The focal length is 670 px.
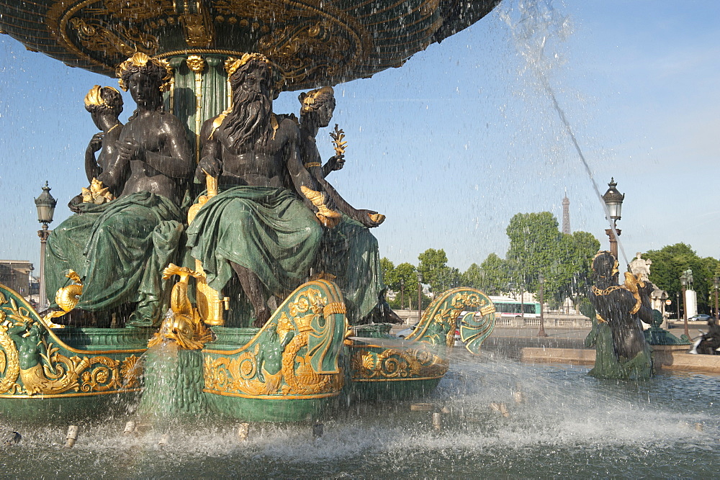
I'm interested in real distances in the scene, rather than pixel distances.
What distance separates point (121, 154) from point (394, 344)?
323 centimetres

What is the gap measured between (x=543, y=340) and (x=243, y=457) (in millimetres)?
21186

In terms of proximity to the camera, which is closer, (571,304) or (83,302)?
(83,302)

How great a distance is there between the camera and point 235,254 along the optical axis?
535 centimetres

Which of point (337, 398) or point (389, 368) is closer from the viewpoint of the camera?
point (337, 398)

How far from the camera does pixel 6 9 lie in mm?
6625

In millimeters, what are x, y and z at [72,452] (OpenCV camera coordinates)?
(-1930, 1425, 4480)

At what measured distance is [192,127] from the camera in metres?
6.86

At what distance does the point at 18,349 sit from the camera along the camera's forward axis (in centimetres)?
510

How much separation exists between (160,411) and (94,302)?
3.61 ft

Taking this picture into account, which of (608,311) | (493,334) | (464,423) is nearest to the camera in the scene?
(464,423)

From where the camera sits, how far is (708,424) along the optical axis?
19.4 feet

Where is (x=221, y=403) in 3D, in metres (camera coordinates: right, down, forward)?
(-1.08, 1.28, 5.21)

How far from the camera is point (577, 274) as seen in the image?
163 ft

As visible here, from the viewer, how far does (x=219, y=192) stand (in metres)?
5.95

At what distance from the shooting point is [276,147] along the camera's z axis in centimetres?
627

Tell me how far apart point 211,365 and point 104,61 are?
453cm

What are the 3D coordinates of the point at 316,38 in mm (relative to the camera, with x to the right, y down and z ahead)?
(-470, -2177, 7211)

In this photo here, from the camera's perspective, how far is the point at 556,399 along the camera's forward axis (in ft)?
23.2

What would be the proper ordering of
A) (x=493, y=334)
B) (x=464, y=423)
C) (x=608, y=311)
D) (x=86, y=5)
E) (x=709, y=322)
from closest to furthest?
(x=464, y=423) → (x=86, y=5) → (x=608, y=311) → (x=709, y=322) → (x=493, y=334)

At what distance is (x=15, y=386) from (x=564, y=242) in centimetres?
5302

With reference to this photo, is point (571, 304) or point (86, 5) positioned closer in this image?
point (86, 5)

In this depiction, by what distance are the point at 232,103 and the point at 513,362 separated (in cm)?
754
